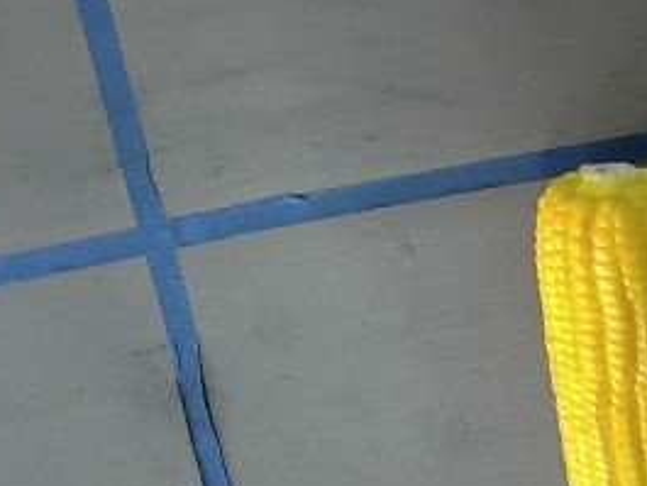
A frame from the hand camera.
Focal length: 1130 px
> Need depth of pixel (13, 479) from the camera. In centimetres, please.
43.0 cm
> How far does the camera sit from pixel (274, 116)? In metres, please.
0.376 m
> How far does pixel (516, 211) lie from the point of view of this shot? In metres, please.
0.376 m
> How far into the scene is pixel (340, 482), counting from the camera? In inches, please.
16.3 in
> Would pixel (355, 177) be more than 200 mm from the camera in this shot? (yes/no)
Yes
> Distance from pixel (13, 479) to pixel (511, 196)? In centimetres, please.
20.3 cm
